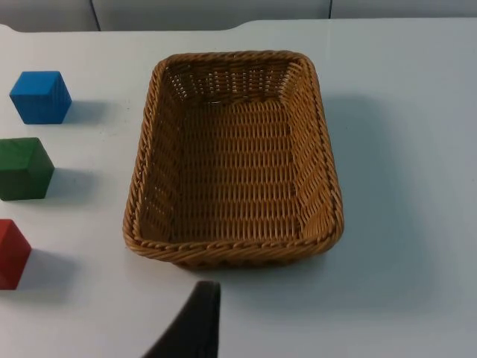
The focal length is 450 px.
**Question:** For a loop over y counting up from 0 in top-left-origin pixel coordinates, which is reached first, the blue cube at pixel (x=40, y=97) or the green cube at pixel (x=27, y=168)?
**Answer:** The blue cube

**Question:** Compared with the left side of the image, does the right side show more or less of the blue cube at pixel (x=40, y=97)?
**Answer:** Less

